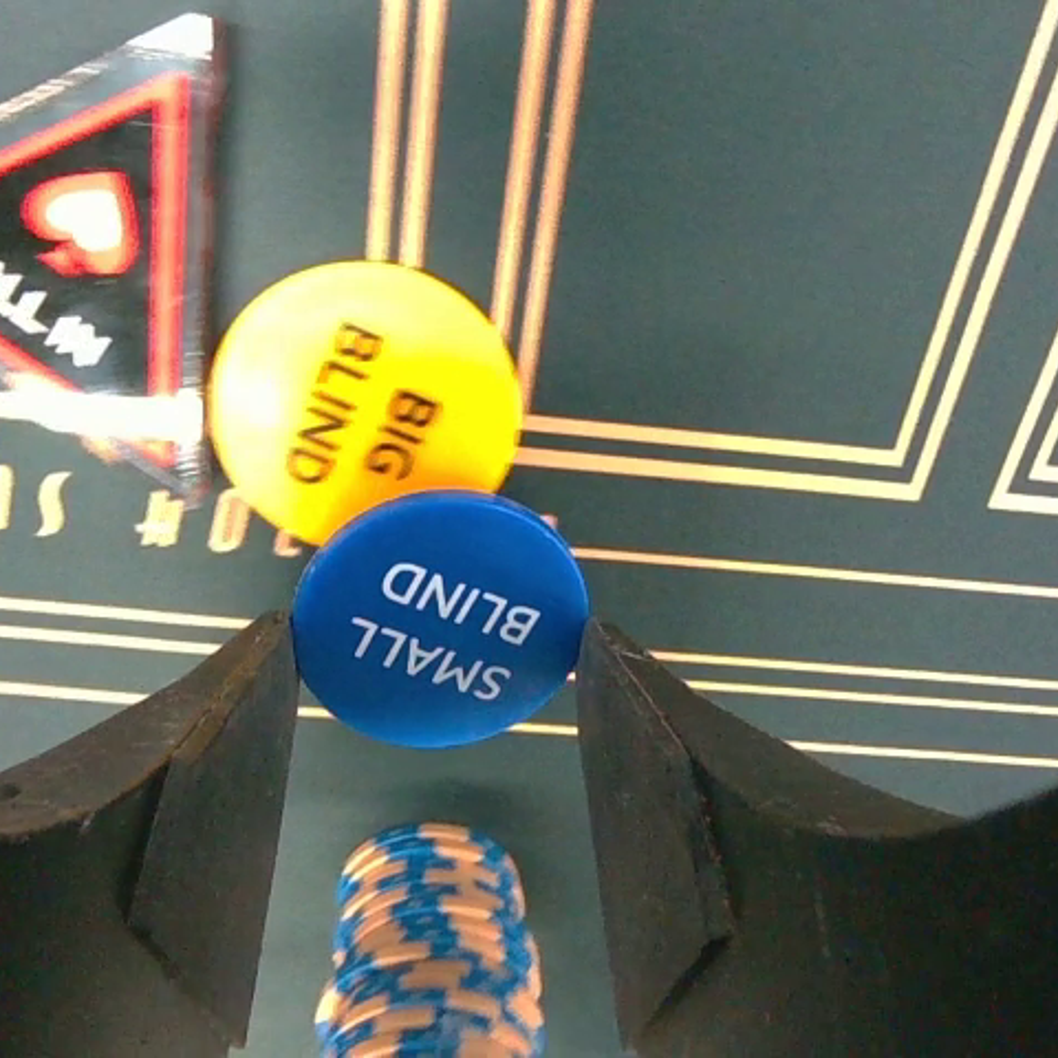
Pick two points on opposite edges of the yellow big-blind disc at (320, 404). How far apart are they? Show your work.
True size ≈ 4.9 cm
Endpoints: (212, 438), (505, 347)
Size in pixels = √((505 - 212)² + (438 - 347)²) = 307 px
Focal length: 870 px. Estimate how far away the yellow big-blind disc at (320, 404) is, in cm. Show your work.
Distance from the camera = focal length · true size / size in pixels = 870 · 4.9 / 307 = 13.9 cm
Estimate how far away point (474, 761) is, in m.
0.175
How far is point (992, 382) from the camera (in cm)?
14.3
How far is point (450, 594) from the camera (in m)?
0.137
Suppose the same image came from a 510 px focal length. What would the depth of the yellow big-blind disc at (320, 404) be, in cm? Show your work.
Distance from the camera = focal length · true size / size in pixels = 510 · 4.9 / 307 = 8.1 cm
